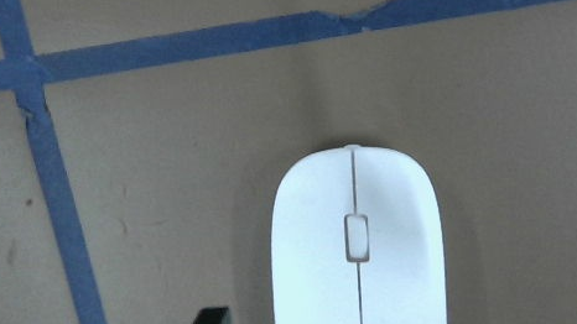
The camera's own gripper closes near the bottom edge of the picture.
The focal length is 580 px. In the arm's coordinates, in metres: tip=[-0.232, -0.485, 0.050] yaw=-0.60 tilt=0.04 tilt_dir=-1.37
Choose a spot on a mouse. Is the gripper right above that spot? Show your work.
Mouse: at (355, 239)
Going straight down, the gripper lands at: (395, 278)
Offset right in the image ≈ -0.012 m
Offset up in the image ≈ 0.014 m
Image right, in the arm's axes = (cos(yaw), sin(yaw)) = (cos(-0.60), sin(-0.60)) = (0.825, -0.565)
Image up, in the arm's axes = (-sin(yaw), cos(yaw)) = (0.565, 0.825)
Move = offset right · image right + offset up · image up = -0.012 · (0.825, -0.565) + 0.014 · (0.565, 0.825) = (-0.002, 0.018) m
Goal = tip + move = (-0.232, -0.485) + (-0.002, 0.018) = (-0.234, -0.467) m
Length of the move = √((-0.002)² + 0.018²) = 0.018 m
Lined up (within 0.02 m)? 0.018 < 0.02, so yes
